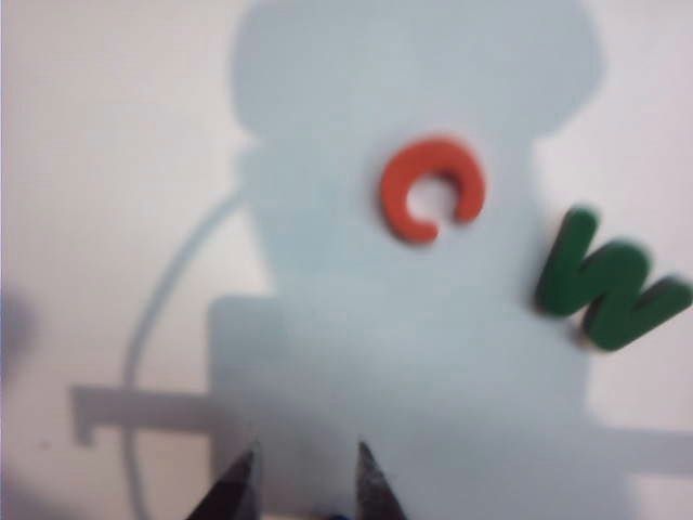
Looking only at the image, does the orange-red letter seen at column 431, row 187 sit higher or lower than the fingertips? higher
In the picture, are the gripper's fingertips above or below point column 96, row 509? above
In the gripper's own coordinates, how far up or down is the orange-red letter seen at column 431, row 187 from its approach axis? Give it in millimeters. 36 millimeters up
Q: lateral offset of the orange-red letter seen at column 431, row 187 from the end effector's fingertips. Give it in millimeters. 26 millimeters to the right
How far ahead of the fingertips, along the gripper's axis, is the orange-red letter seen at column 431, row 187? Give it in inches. approximately 1.7 inches
